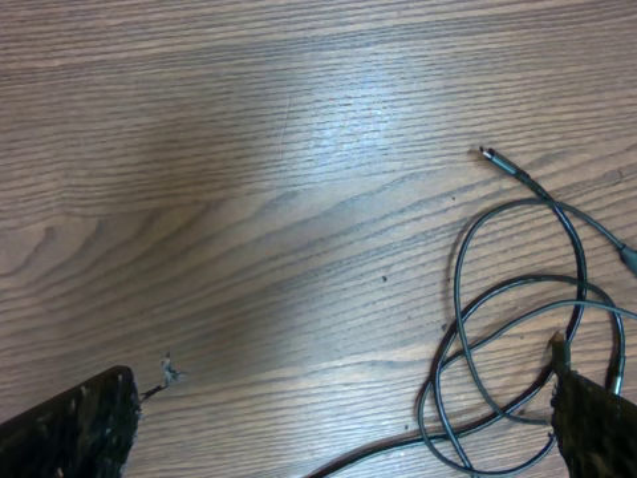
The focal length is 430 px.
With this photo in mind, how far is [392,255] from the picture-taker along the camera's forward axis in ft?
0.949

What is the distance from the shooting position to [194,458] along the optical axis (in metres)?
0.303

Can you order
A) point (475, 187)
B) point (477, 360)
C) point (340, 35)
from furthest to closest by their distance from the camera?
point (477, 360) > point (475, 187) > point (340, 35)

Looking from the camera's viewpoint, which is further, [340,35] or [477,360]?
[477,360]

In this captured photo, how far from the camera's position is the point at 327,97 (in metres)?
0.270

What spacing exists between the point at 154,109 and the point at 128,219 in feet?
0.225

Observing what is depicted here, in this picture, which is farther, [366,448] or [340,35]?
[366,448]

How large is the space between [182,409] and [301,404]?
80 millimetres

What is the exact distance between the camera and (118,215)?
0.273 m

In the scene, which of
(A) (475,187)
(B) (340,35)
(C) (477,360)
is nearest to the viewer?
(B) (340,35)

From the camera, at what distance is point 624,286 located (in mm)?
306

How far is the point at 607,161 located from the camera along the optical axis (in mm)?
290

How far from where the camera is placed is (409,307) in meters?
0.296

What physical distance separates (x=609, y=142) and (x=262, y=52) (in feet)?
0.801

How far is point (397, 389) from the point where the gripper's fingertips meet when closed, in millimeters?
229

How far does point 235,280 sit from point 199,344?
0.161 feet

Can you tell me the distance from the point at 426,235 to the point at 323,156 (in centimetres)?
8.7

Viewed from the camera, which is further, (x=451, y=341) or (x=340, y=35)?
(x=451, y=341)

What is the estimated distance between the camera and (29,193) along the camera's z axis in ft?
0.876

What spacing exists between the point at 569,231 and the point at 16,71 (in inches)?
14.32

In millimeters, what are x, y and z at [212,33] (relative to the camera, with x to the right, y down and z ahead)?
(-62, -121, 259)

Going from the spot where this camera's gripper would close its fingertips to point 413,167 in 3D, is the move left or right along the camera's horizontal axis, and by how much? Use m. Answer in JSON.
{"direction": "right", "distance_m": 0.056}

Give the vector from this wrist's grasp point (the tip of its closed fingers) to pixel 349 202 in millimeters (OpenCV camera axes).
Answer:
(14, -58, 186)

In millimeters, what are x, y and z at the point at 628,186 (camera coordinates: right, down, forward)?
(224, -38, 294)

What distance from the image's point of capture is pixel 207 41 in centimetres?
26.0

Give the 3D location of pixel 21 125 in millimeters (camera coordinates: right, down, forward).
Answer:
(-170, -65, 261)

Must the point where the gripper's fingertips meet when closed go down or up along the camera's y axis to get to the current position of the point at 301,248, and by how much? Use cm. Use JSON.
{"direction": "up", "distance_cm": 2.7}
